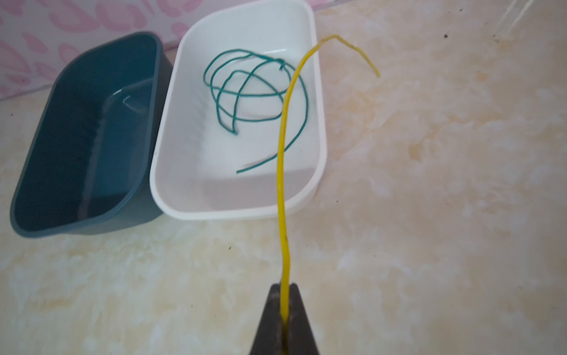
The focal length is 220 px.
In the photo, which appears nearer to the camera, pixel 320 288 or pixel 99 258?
pixel 320 288

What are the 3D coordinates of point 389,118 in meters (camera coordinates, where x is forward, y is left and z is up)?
(0.244, -0.118, 0.062)

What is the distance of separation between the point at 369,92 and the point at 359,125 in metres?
0.046

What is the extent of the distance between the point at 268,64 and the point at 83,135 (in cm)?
27.9

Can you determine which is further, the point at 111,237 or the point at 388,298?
the point at 111,237

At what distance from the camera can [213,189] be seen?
0.253 m

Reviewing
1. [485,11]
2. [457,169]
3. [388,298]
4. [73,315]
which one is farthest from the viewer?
[485,11]

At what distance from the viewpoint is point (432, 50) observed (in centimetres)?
26.2

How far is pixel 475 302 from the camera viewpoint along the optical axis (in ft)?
0.576

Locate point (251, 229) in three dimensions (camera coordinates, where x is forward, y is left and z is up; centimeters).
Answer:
(23.3, 3.5, -5.2)

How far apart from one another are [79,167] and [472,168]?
463 mm

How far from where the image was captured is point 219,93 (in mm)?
300

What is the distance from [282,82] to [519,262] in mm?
284

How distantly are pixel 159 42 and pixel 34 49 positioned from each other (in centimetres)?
31.7

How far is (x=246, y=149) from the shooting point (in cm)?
26.4

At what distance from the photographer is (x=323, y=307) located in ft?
0.642

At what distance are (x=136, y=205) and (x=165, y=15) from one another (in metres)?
0.316

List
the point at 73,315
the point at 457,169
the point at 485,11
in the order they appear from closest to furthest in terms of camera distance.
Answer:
1. the point at 457,169
2. the point at 73,315
3. the point at 485,11

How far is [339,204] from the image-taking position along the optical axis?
223 mm

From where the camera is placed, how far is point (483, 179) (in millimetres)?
204

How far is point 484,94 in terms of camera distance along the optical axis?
0.230 metres

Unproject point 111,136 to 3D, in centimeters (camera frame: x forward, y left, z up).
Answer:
(32.4, 25.9, 5.8)
